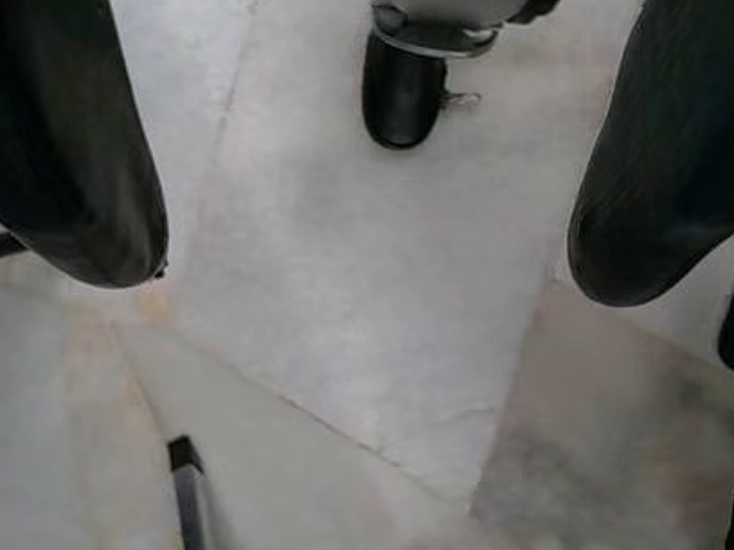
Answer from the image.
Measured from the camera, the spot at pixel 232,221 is 643 mm away.
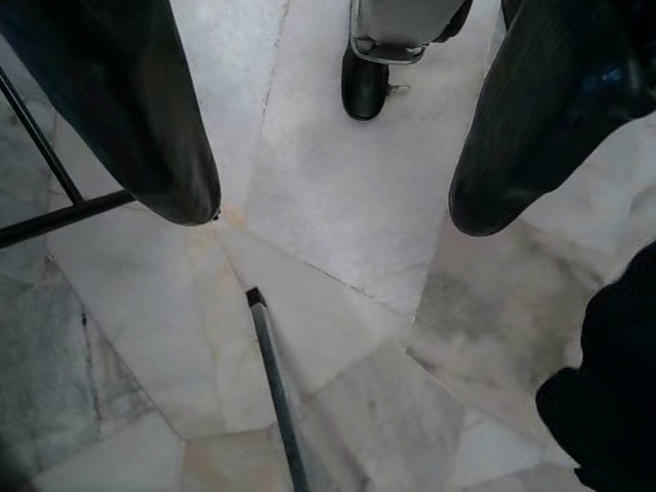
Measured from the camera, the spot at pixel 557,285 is 701 mm away.
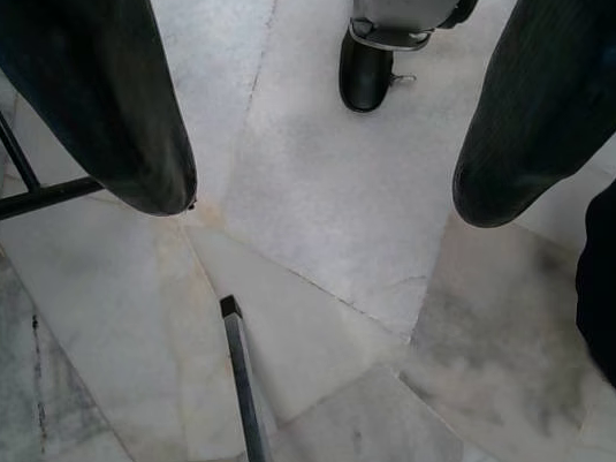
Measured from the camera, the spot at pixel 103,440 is 700 mm away.
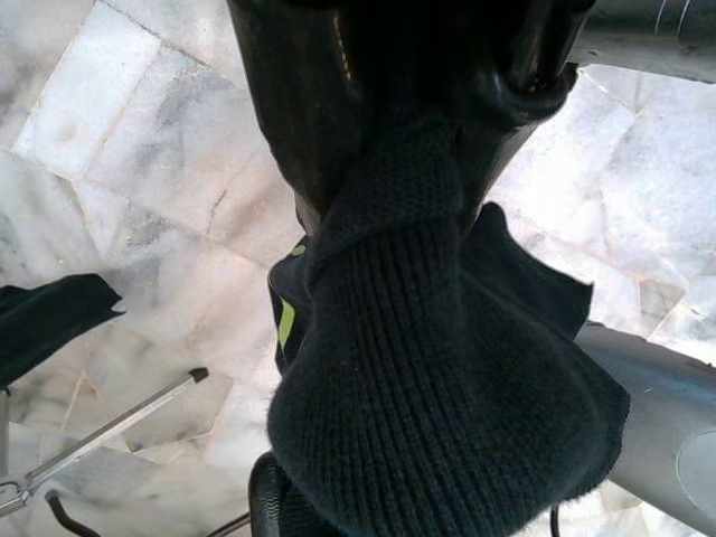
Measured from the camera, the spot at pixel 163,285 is 900 mm away.
